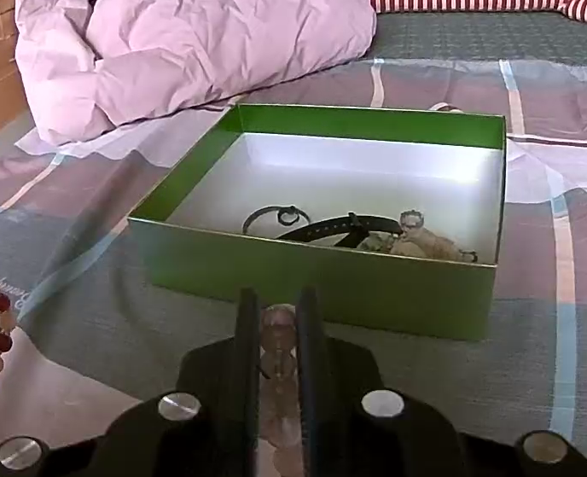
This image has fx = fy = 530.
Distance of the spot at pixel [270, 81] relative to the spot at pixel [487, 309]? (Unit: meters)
About 0.518 m.
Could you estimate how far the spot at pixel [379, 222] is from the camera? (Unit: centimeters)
Roughly 42.2 cm.
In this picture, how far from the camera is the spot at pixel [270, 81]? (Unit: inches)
28.9 in or so.
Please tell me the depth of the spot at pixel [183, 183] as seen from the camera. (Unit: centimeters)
Close to 46.5 cm.
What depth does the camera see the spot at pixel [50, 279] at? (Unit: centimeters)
The spot at pixel [50, 279] sits about 43.1 cm away.
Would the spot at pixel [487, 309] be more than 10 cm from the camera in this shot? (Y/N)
Y
